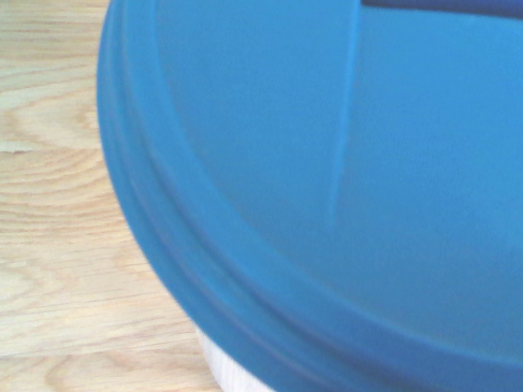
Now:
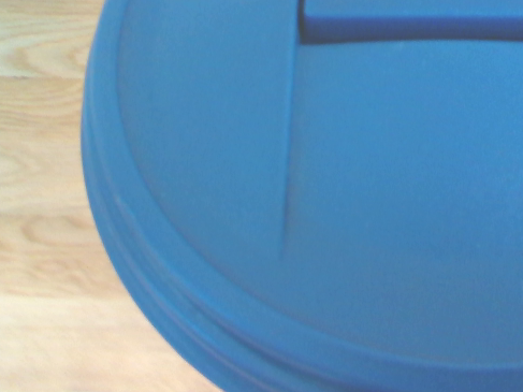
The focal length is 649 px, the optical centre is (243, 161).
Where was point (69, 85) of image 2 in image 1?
[83, 159]
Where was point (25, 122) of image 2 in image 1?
[29, 218]
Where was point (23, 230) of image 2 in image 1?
[48, 381]
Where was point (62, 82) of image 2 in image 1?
[74, 155]
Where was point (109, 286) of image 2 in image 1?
out of view
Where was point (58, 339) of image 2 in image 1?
out of view
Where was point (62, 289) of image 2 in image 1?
out of view
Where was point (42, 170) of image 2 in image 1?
[63, 287]
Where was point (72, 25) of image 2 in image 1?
[74, 72]
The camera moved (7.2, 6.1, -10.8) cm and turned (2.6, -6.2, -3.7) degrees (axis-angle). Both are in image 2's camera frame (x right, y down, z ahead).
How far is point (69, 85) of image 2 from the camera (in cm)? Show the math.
Same point in image 1: (83, 159)
Lens distortion: small
With the camera's turn undone = (83, 159) rotated by (-2.6, 6.2, 3.7) degrees = (155, 180)
Shift in y = 180 − 85 = 95 px
Pixels from centre = 180 − 161 = 19 px
Depth = (focal length × move down − pixels from centre × move ahead) ÷ shift = (649 × 6.1 − 19 × (-10.8)) ÷ 95 = (3958.9 − (-205.2)) ÷ 95 = 4164.1 ÷ 95 = 43.8 cm
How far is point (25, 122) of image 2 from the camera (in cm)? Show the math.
Same point in image 1: (29, 218)
Lens distortion: small
With the camera's turn undone = (29, 218) rotated by (-2.6, 6.2, 3.7) degrees = (100, 234)
Shift in y = 234 − 122 = 112 px
Pixels from centre = 234 − 161 = 73 px
Depth = (focal length × move down − pixels from centre × move ahead) ÷ shift = (649 × 6.1 − 73 × (-10.8)) ÷ 112 = (3958.9 − (-788.4)) ÷ 112 = 4747.3 ÷ 112 = 42.4 cm
